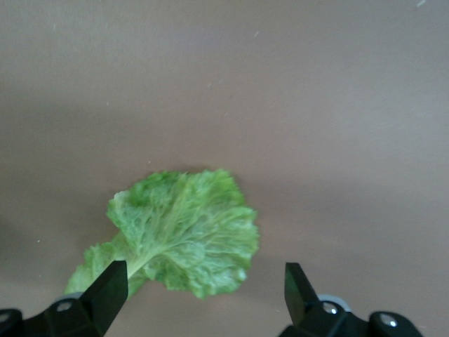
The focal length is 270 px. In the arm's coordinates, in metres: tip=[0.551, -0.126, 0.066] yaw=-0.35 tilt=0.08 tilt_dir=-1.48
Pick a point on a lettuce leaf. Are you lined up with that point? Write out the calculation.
Lettuce leaf: at (187, 235)
Where the gripper would land: (209, 232)
Error right in the picture ≈ -0.017 m
Error up in the picture ≈ 0.000 m
Picture right, in the arm's axes = (cos(yaw), sin(yaw)) = (cos(-0.35), sin(-0.35)) = (0.939, -0.343)
Picture up, in the arm's axes = (-sin(yaw), cos(yaw)) = (0.343, 0.939)
Move = error right × picture right + error up × picture up = -0.017 × (0.939, -0.343) + 0.000 × (0.343, 0.939) = (-0.016, 0.006) m
Target = tip + move = (0.551, -0.126) + (-0.016, 0.006) = (0.535, -0.120) m
Distance to move = √((-0.016)² + 0.006²) = 0.017 m
Lined up (within 0.02 m)? 0.017 < 0.02, so yes
